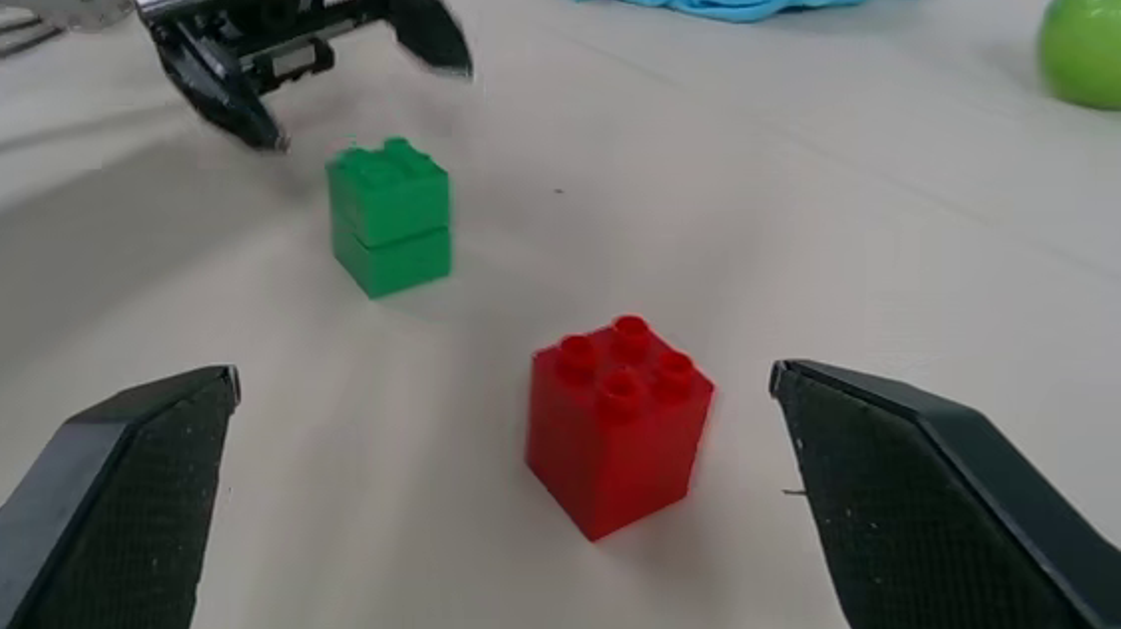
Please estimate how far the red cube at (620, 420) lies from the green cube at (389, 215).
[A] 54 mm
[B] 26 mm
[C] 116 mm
[C]

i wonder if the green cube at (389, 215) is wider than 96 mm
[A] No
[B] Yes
[A]

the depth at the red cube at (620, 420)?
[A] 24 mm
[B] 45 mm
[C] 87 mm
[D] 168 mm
[D]

